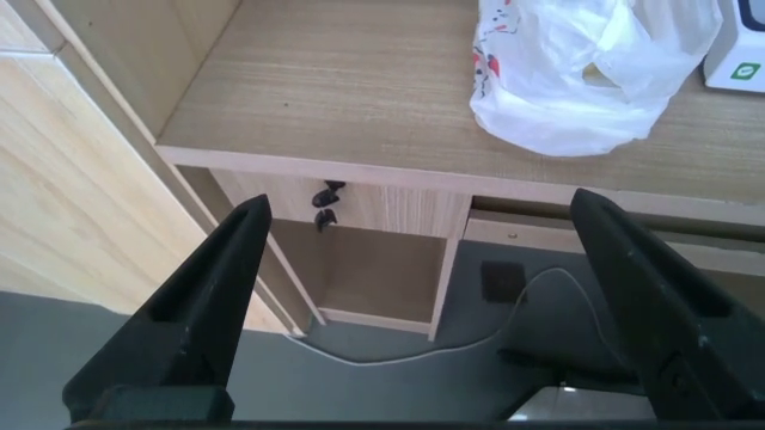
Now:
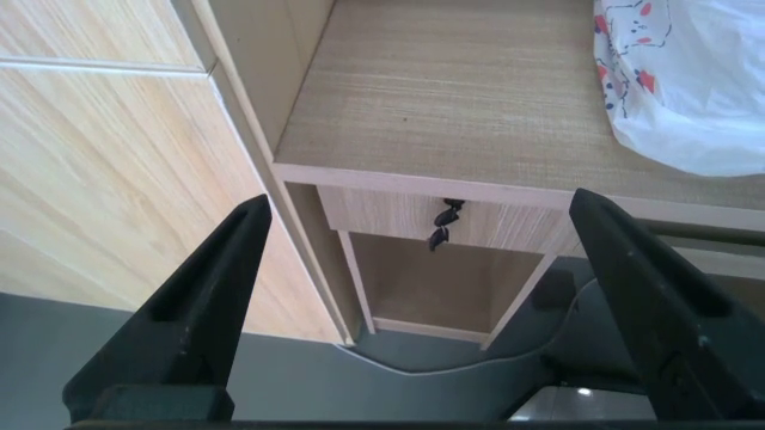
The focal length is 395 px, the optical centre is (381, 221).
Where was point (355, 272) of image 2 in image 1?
[283, 260]
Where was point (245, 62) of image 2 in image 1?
[103, 47]
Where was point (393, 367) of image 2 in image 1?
[342, 357]
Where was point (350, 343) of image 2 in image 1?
[300, 334]
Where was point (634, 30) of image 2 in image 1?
[495, 18]
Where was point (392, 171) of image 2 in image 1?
[263, 152]
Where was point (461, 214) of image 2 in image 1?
[344, 196]
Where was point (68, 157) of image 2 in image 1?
out of view
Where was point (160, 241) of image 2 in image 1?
[78, 226]
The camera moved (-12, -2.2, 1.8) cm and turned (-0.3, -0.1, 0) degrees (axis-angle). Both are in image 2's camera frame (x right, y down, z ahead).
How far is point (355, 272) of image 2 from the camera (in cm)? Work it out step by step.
Match in image 1: (283, 260)
Lens distortion: small
With the camera's turn undone = (283, 260) rotated by (0.3, 0.1, 0) degrees = (284, 258)
Parallax in x = 284 - 355 = -71 px
Pixels from centre = 284 - 381 = -97 px
Depth = (focal length · move right - pixels from centre · move ahead) / parallax = (395 · (-12) - (-97) · 1.8) / (-71) = (-4740 - (-174.6)) / (-71) = -4565.4 / (-71) = 64.3 cm
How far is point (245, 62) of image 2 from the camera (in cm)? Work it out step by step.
Match in image 1: (103, 47)
Lens distortion: small
With the camera's turn undone = (103, 47) rotated by (0.3, 0.1, 0) degrees = (103, 45)
Parallax in x = 103 - 245 = -142 px
Pixels from centre = 103 - 381 = -278 px
Depth = (focal length · move right - pixels from centre · move ahead) / parallax = (395 · (-12) - (-278) · 1.8) / (-142) = (-4740 - (-500.4)) / (-142) = -4239.6 / (-142) = 29.9 cm
